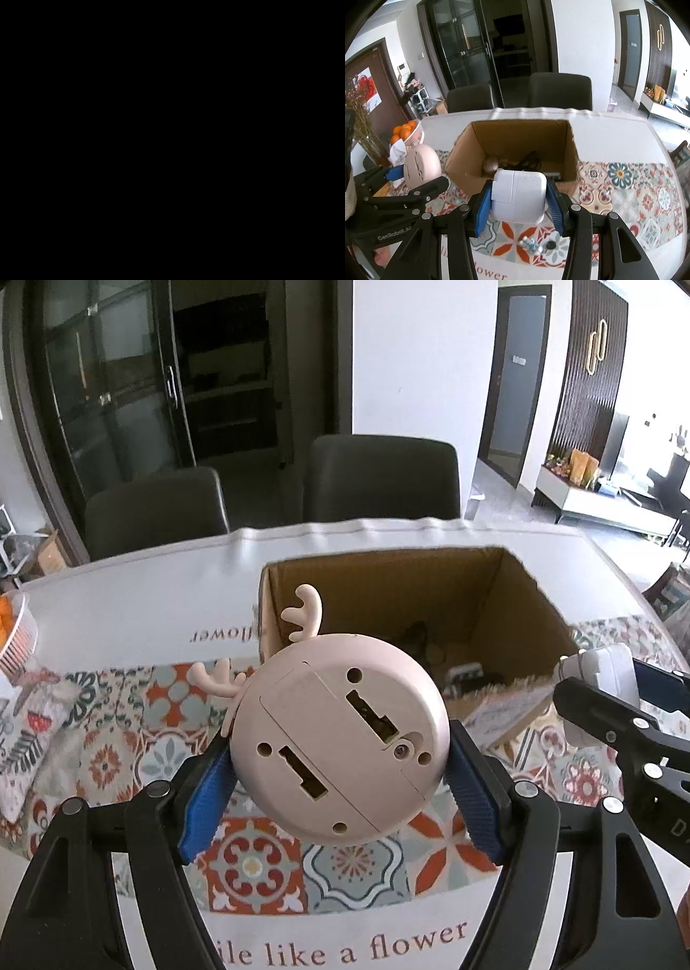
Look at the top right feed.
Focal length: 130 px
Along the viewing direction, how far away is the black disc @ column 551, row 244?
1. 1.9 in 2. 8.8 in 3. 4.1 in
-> 2
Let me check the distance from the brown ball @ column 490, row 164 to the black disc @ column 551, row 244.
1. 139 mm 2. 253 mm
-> 2
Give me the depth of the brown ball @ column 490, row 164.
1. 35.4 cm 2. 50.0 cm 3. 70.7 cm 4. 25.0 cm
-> 1
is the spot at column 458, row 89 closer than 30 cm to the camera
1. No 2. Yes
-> 1
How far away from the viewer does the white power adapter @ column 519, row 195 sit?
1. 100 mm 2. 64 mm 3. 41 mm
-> 1
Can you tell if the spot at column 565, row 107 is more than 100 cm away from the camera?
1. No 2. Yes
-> 1
